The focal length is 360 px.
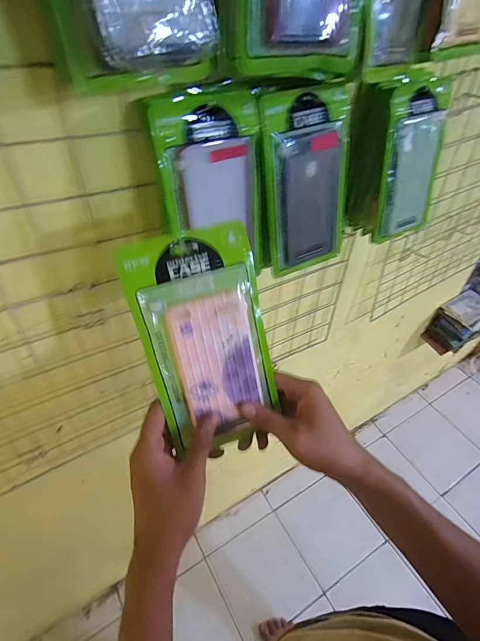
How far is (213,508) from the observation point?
1354 mm

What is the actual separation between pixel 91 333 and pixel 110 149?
246mm

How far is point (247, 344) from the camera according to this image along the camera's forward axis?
0.34 meters

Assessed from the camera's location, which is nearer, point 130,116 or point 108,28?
point 108,28

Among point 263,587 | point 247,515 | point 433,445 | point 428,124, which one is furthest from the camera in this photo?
point 433,445

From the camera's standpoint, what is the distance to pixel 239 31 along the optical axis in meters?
0.29

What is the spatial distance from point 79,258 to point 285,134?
0.27 meters

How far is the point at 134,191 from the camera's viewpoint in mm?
416

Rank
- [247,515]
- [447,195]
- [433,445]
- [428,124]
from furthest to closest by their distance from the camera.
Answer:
[433,445]
[247,515]
[447,195]
[428,124]

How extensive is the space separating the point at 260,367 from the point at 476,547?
10.24 inches

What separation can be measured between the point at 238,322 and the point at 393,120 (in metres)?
0.36

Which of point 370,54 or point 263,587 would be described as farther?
point 263,587

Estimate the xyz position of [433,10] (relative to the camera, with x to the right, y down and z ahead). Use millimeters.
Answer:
(194, -311, 366)

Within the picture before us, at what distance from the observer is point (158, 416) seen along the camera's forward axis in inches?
13.05

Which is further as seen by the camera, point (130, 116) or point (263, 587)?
point (263, 587)

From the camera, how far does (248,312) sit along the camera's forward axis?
1.096 ft

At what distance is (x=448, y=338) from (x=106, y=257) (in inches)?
45.31

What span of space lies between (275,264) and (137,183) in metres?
0.20

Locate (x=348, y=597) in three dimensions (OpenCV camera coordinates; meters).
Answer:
(0.353, 0.899, 1.184)

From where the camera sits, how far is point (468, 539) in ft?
1.12

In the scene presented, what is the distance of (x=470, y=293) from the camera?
1.22 metres

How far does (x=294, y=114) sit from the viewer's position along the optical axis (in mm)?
390

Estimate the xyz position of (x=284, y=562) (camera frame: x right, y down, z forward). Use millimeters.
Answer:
(154, 843, 1268)
